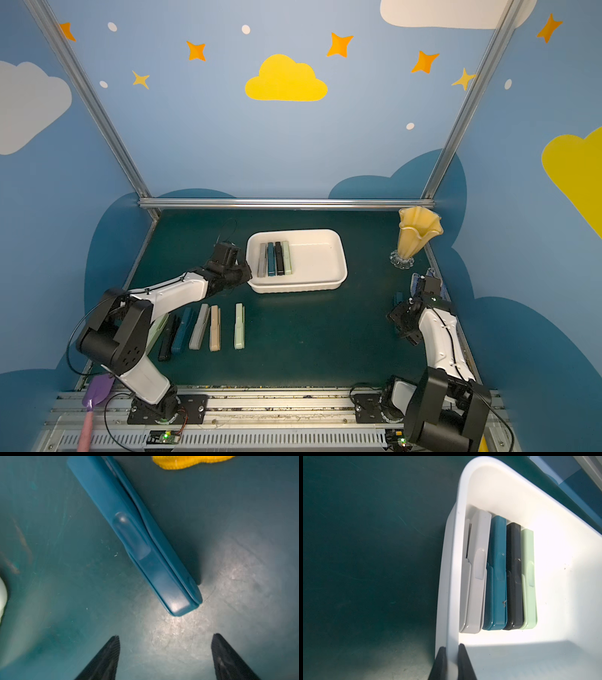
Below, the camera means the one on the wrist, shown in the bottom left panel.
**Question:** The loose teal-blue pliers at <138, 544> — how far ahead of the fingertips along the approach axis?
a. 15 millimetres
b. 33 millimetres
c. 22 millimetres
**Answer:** b

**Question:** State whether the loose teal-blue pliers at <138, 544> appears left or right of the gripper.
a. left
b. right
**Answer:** a

